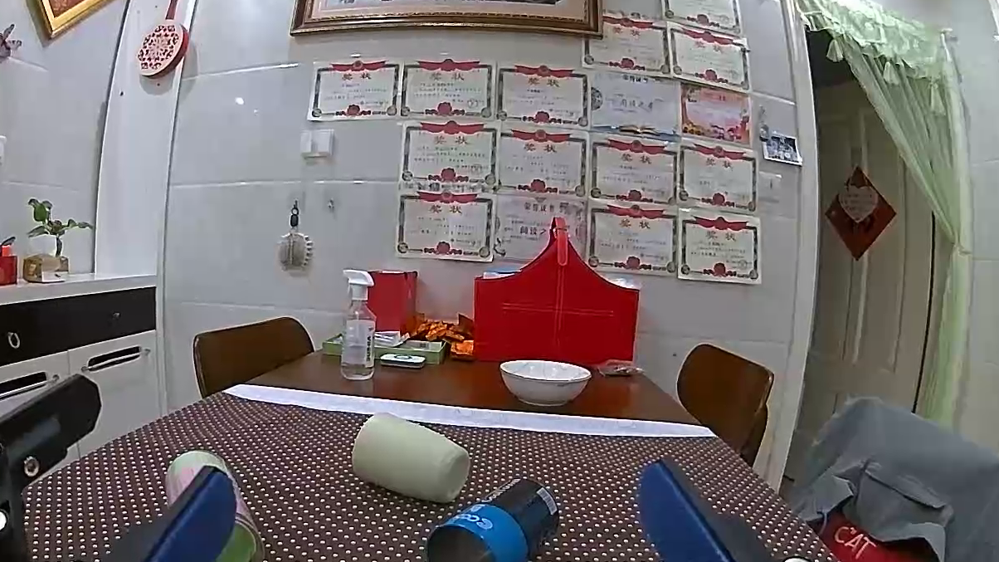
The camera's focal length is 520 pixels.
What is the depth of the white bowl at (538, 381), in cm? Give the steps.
Actual span ≈ 14.7 cm
Edge pixels: (504, 383), (587, 383)
Span in pixels = 587 - 504 = 83 px
Depth = focal length * actual span / span in pixels = 520 * 14.7 / 83 = 92.1 cm
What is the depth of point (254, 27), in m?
1.457
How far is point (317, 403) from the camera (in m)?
0.825
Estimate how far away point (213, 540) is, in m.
0.097
